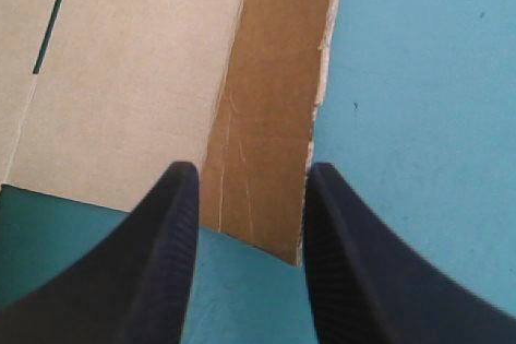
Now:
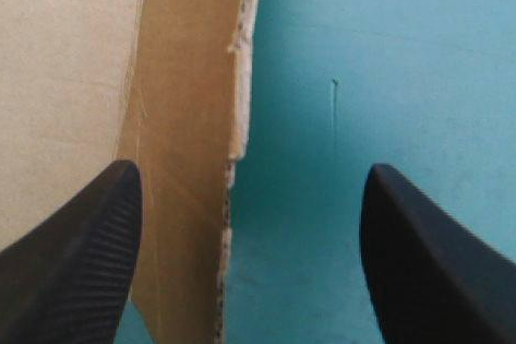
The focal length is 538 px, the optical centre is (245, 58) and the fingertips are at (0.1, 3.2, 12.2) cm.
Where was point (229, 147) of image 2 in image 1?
[316, 98]
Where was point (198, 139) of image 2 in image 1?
[288, 106]
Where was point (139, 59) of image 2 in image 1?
[229, 81]
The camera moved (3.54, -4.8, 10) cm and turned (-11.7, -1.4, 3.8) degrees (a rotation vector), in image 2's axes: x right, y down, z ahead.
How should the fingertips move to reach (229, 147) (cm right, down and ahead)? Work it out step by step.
Same point in image 1: (316, 98)
Lens distortion: small
Without the rotation = (316, 98) rotated by (11.7, 1.4, -3.8) degrees = (329, -18)
Disparity in y = -18 - 147 = -165 px
Pixels from centre = -18 - 58 = -76 px
Depth = (focal length * move down - pixels from centre * move ahead) / disparity = (538 * (-4.8) - (-76) * 10) / (-165) = (-2582.4 - (-760)) / (-165) = -1822.4 / (-165) = 11.0 cm
Right of the camera = (x - centre x) * depth / focal length = (229 - 245) * 11.0 / 538 = -0.3 cm
Down from the camera = (y - centre y) * depth / focal length = (147 - 58) * 11.0 / 538 = 1.8 cm
From the fingertips = (right, down, depth) - fingertips = (-0.3, 1.8, 11.0) - (0.1, 3.2, 12.2) = (-0.4, -1.4, -1.2) cm
Between the fingers? maybe
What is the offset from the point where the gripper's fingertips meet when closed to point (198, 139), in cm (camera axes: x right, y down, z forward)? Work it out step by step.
Same point in image 1: (288, 106)
Lens distortion: small
Without the rotation = (288, 106) rotated by (11.7, 1.4, -3.8) degrees = (301, -8)
Disparity in y = -8 - 139 = -147 px
Pixels from centre = -8 - 58 = -66 px
Depth = (focal length * move down - pixels from centre * move ahead) / disparity = (538 * (-4.8) - (-66) * 10) / (-147) = (-2582.4 - (-660)) / (-147) = -1922.4 / (-147) = 13.1 cm
Right of the camera = (x - centre x) * depth / focal length = (198 - 245) * 13.1 / 538 = -1.1 cm
Down from the camera = (y - centre y) * depth / focal length = (139 - 58) * 13.1 / 538 = 2.0 cm
From the fingertips = (right, down, depth) - fingertips = (-1.1, 2.0, 13.1) - (0.1, 3.2, 12.2) = (-1.2, -1.2, 0.9) cm
Between the fingers? maybe
